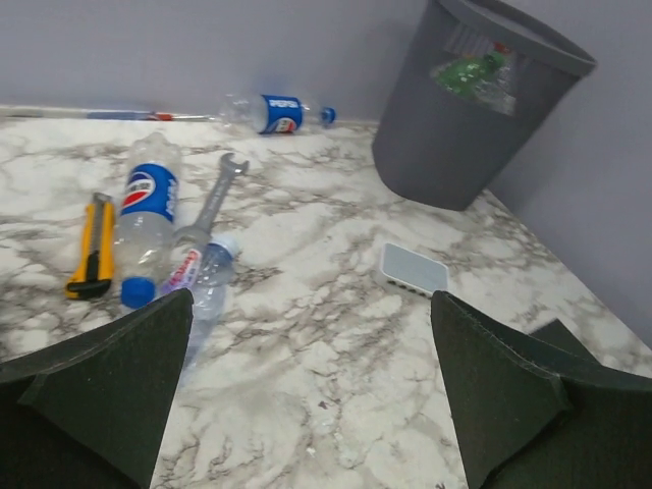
depth from camera for the spot at pixel x=25, y=74
Use a full sentence.
Answer:
The range from the camera to the spot at pixel x=25, y=74 is 52.2cm.
Need to know the nearer one: the spot at pixel x=384, y=411 or the spot at pixel x=548, y=250. Use a full sentence.
Answer:
Weighing the spot at pixel x=384, y=411 against the spot at pixel x=548, y=250 for camera distance, the nearer is the spot at pixel x=384, y=411.
Is the camera more than 200cm away from the spot at pixel x=492, y=235?
Answer:
no
Can you tell me which is farther away, the spot at pixel x=556, y=397 or the spot at pixel x=199, y=181? Use a full sentence.
Answer:
Depth comparison of the spot at pixel x=556, y=397 and the spot at pixel x=199, y=181: the farther is the spot at pixel x=199, y=181.
I'd like the distance from the camera to the spot at pixel x=349, y=282. Use a full sentence.
Answer:
The spot at pixel x=349, y=282 lies at roughly 52.4cm from the camera.
Please estimate how far the spot at pixel x=25, y=74 lies from the spot at pixel x=349, y=282. Use a full sentence.
Answer:
Taking depth into account, the spot at pixel x=25, y=74 and the spot at pixel x=349, y=282 are 50.9cm apart.
